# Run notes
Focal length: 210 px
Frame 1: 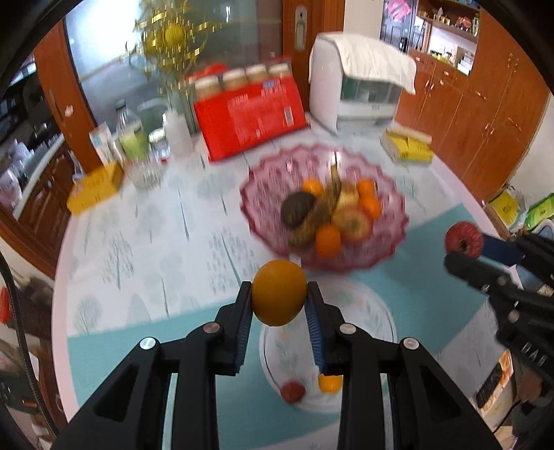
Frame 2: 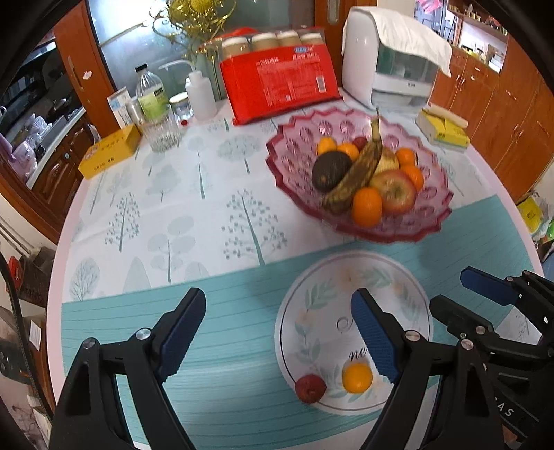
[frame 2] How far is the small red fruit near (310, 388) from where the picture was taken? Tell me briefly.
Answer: Estimated at 16.6cm.
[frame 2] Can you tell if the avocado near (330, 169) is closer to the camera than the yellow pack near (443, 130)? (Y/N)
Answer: Y
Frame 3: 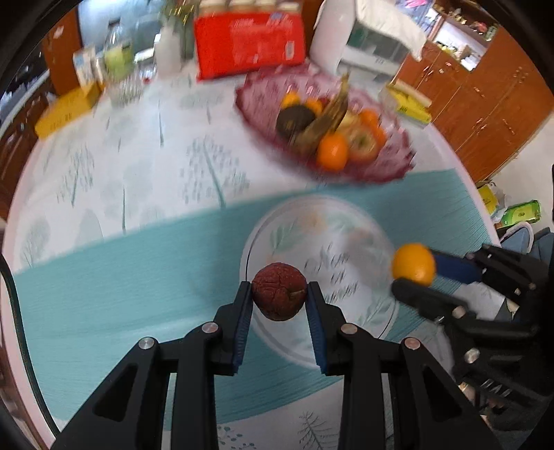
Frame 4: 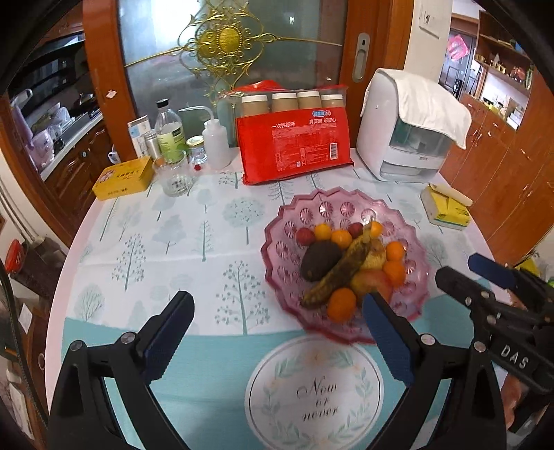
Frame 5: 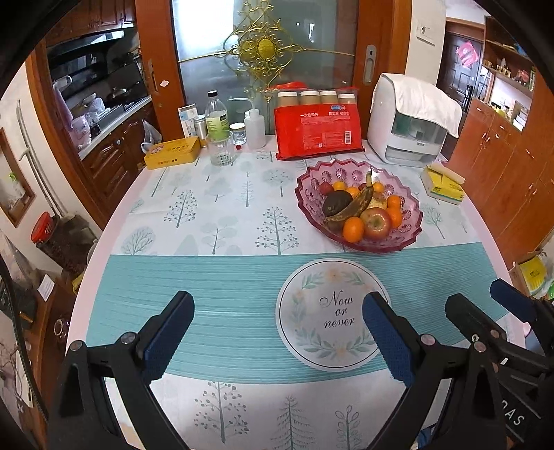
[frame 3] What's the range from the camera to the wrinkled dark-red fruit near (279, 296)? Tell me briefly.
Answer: Depth: 10.7cm.
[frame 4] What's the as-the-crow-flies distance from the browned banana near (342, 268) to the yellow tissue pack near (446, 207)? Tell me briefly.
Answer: approx 36.5cm
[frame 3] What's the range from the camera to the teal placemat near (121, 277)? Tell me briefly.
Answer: It's about 18.7cm away.
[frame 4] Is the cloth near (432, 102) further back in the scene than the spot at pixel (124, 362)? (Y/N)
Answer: Y
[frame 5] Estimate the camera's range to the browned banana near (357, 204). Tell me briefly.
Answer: I'd say 39.2cm.
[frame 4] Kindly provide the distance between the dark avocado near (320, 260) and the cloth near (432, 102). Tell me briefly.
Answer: They're about 45.2cm apart.
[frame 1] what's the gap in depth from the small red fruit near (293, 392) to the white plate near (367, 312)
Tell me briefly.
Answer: Approximately 8.0cm.
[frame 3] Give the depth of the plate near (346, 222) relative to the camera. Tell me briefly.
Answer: It's roughly 26.5cm from the lens.
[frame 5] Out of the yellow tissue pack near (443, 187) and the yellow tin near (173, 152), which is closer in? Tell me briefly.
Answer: The yellow tissue pack is nearer the lens.
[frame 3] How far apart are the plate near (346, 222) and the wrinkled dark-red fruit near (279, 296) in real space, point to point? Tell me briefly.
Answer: Just about 18.9cm.
